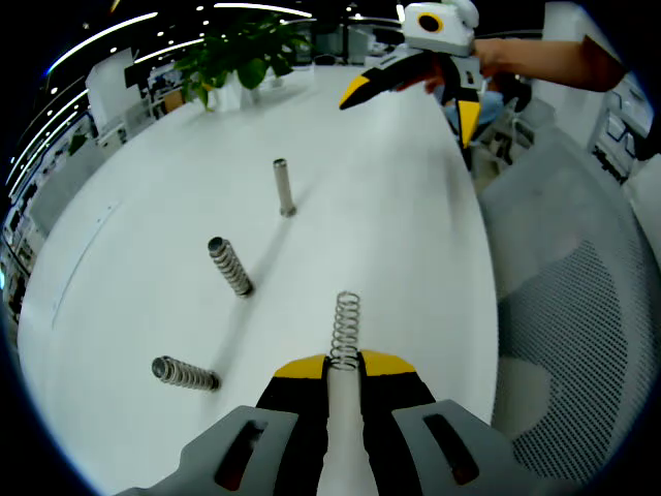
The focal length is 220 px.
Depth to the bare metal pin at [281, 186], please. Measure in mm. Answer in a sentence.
The depth of the bare metal pin at [281, 186] is 184 mm.

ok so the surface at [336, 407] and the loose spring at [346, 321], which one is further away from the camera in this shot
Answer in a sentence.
Seen from the camera, of the surface at [336, 407] and the loose spring at [346, 321] the further one is the loose spring at [346, 321].

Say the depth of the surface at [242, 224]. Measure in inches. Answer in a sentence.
The surface at [242, 224] has a depth from the camera of 8.0 in.

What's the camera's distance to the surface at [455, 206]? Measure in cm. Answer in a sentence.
The camera sees the surface at [455, 206] at a depth of 22.9 cm.

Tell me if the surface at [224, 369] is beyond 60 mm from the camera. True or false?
true

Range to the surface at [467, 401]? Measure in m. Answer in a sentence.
From the lens, the surface at [467, 401] is about 0.109 m away.

